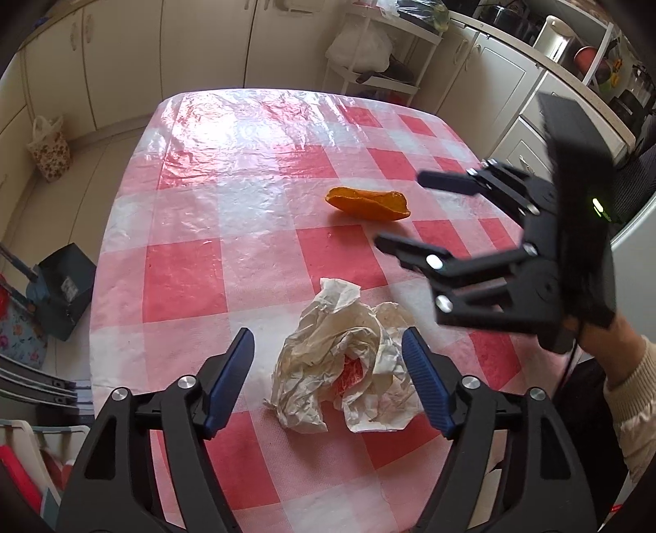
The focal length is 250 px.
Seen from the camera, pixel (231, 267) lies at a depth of 6.1 inches.
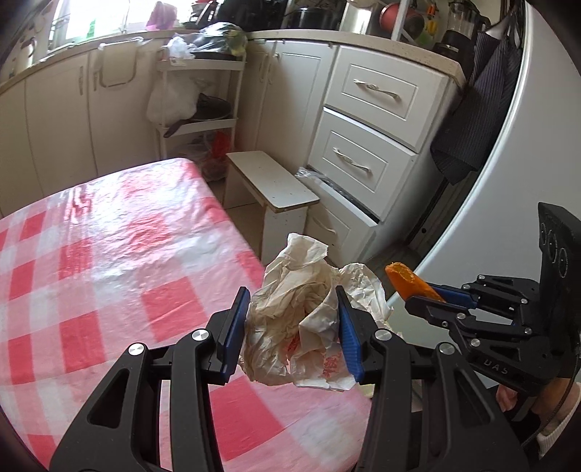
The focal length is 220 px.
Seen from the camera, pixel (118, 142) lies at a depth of 30.0 inches.
